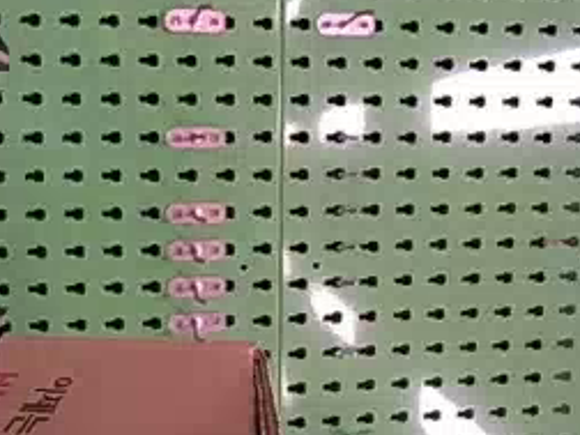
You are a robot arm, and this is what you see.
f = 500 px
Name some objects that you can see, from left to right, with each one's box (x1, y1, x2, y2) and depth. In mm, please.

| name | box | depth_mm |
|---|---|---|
| pink pegboard hook | [163, 5, 228, 35] | 614 |
| pink pegboard hook | [166, 203, 228, 226] | 635 |
| pink pegboard hook | [166, 127, 228, 150] | 626 |
| pink pegboard hook | [168, 313, 228, 341] | 651 |
| pink pegboard hook | [168, 276, 228, 304] | 647 |
| pink pegboard hook | [168, 239, 228, 262] | 641 |
| pink pegboard hook | [318, 12, 377, 37] | 631 |

